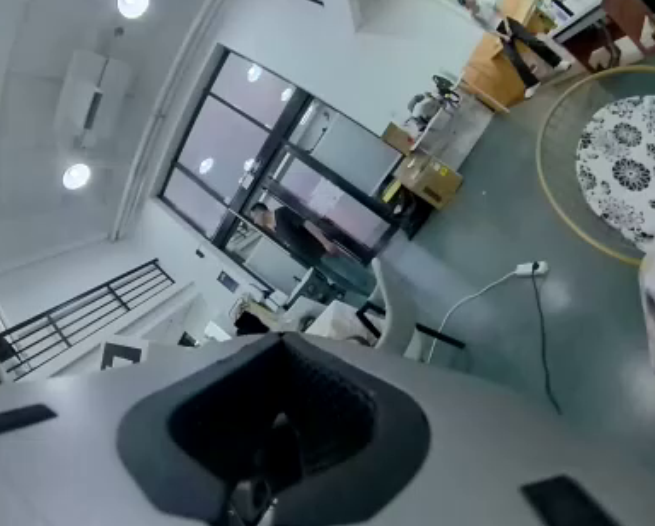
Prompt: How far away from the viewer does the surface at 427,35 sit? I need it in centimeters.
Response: 280.7 centimeters

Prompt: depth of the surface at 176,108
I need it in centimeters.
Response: 372.2 centimeters

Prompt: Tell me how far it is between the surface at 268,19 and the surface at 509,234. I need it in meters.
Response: 4.511 meters

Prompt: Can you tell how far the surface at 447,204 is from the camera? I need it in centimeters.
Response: 306.1 centimeters

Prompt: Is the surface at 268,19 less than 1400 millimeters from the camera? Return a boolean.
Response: false

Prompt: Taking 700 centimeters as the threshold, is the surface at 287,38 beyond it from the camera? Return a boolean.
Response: false

